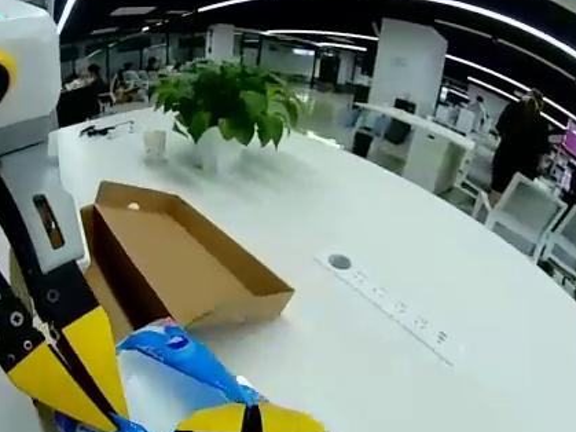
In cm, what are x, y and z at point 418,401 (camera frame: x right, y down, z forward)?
(16.8, 21.1, 27.5)

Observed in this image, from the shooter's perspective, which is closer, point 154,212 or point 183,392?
point 183,392

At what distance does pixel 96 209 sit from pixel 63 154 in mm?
743

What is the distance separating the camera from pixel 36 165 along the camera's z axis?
0.089 metres

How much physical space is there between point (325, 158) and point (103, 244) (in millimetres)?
758

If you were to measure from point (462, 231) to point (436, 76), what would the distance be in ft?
18.180

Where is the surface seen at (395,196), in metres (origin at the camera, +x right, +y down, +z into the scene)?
(0.309, -0.065, 0.802)

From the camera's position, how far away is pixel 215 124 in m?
0.637

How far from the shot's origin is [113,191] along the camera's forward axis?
1.325 feet

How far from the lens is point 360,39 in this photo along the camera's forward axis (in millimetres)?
5268

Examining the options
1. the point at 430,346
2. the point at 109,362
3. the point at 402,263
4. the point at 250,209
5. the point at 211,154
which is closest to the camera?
the point at 109,362

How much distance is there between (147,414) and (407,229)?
645 mm

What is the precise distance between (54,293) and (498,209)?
6.662ft

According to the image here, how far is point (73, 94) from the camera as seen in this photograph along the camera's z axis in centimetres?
199.4

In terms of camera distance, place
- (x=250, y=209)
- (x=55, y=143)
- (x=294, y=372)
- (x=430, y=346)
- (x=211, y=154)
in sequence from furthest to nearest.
(x=55, y=143) → (x=211, y=154) → (x=250, y=209) → (x=430, y=346) → (x=294, y=372)

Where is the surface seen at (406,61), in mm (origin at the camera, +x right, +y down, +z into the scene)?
(2262, -2969, 4615)

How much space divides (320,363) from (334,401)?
5.1cm

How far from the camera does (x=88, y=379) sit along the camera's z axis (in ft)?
0.258

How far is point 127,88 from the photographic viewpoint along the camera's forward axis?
4904 mm

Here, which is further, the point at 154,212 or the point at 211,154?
the point at 211,154

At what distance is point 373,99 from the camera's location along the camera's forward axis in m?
5.298

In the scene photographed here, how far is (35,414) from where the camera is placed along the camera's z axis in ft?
0.539
